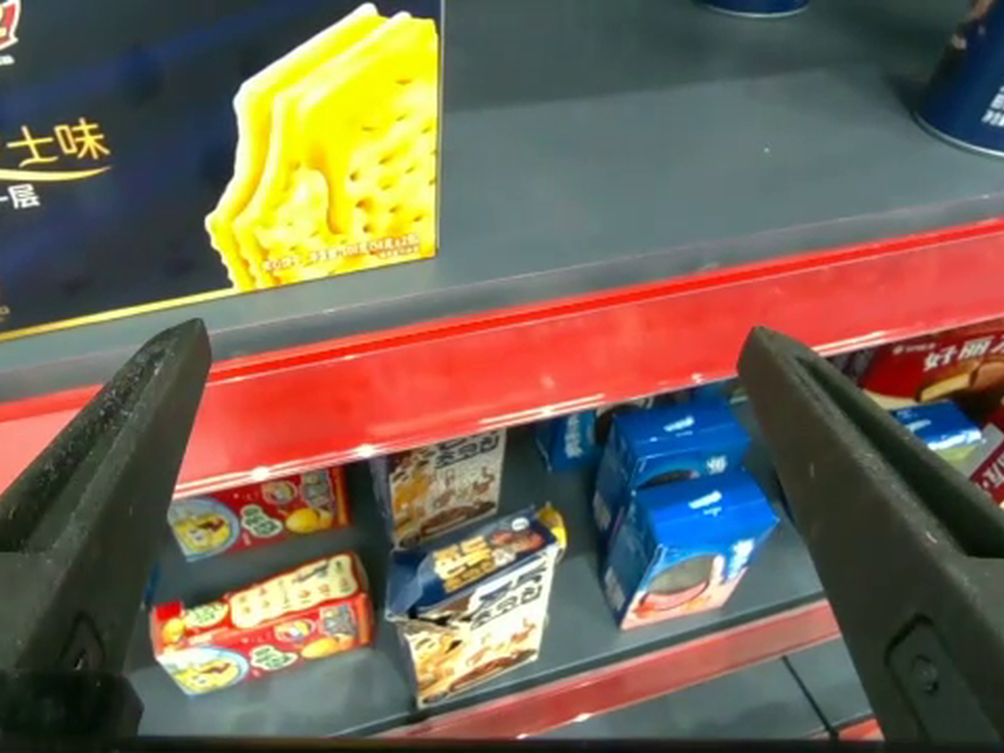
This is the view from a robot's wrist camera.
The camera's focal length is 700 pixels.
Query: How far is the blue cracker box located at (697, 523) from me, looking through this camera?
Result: Around 491 millimetres.
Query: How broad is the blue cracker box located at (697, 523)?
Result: My estimate is 128 millimetres.
